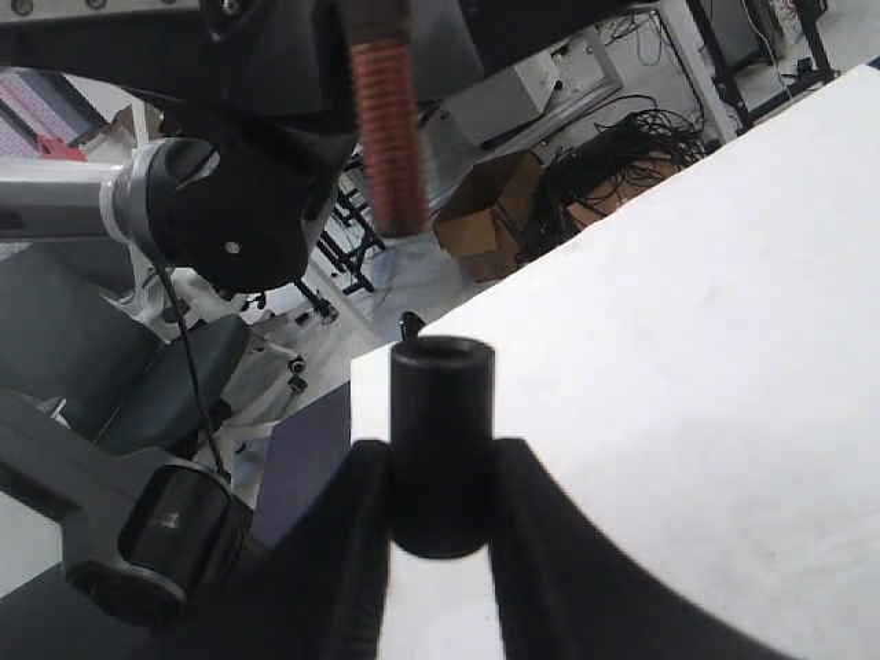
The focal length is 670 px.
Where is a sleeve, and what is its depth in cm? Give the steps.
Pixel: (442, 391)
Opposite edges: (442, 336), (442, 558)
Size in pixels = 558 − 336 = 222 px
Real size ≈ 3.6 cm
Distance from the camera = focal length × real size / size in pixels = 670 × 3.6 / 222 = 10.9 cm
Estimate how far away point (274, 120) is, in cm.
15.0
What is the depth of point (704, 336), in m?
0.496
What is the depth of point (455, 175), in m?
3.225
